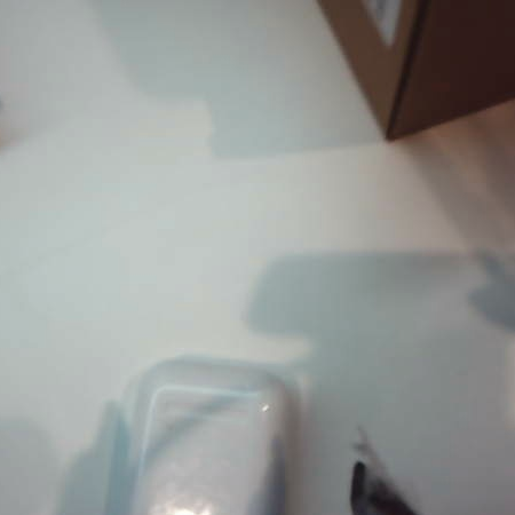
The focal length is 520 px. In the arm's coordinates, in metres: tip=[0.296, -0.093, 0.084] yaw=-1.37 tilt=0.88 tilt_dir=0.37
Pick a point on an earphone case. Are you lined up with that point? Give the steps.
Earphone case: at (205, 458)
Where the gripper would land if it went straight down: (198, 481)
Offset right in the picture ≈ 0.001 m
Offset up in the picture ≈ 0.005 m
Picture right, in the arm's axes = (cos(yaw), sin(yaw)) = (cos(-1.37), sin(-1.37)) = (0.199, -0.980)
Picture up, in the arm's axes = (-sin(yaw), cos(yaw)) = (0.980, 0.199)
Move = offset right * picture right + offset up * picture up = 0.001 * (0.199, -0.980) + 0.005 * (0.980, 0.199) = (0.005, 0.000) m
Target = tip + move = (0.296, -0.093) + (0.005, 0.000) = (0.301, -0.093) m
Length of the move = sqrt(0.005^2 + 0.000^2) = 0.005 m
Lined up (within 0.02 m)? 0.005 < 0.02, so yes
